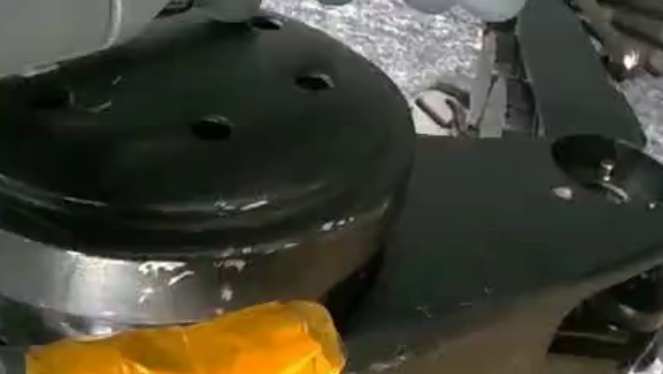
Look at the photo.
the surface at 604,123 to the surface at 437,65 dist (centimetres)	15
distant one of the surface at 471,340, the surface at 544,115	surface at 544,115
depth of the surface at 604,123 (centimetres)	14
the surface at 297,95 depth (from camera) (centimetres)	7
